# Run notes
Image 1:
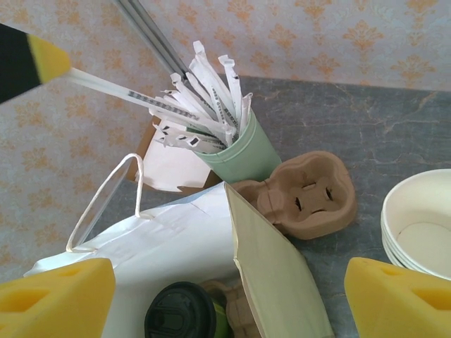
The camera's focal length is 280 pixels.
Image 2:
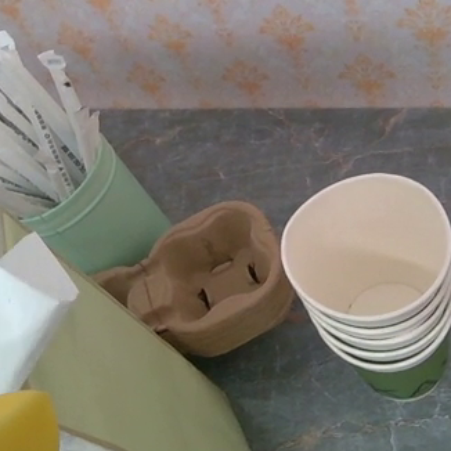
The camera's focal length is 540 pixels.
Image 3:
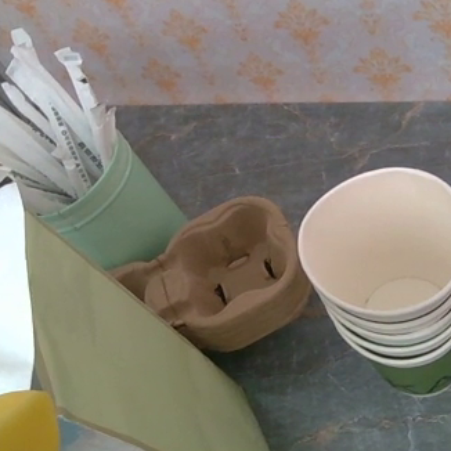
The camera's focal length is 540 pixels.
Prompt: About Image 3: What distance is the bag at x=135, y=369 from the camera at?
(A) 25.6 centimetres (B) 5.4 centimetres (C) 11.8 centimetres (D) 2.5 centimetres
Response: (A)

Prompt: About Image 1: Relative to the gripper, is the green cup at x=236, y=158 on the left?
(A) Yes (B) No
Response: (B)

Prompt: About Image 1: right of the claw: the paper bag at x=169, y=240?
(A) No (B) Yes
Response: (A)

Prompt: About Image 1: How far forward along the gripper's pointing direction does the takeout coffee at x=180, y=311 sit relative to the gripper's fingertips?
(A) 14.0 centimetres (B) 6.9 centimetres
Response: (A)

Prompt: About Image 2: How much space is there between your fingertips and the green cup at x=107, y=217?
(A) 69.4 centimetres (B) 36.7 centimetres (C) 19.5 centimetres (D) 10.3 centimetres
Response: (B)

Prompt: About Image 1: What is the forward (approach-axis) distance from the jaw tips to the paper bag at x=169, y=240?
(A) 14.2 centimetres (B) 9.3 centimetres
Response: (A)

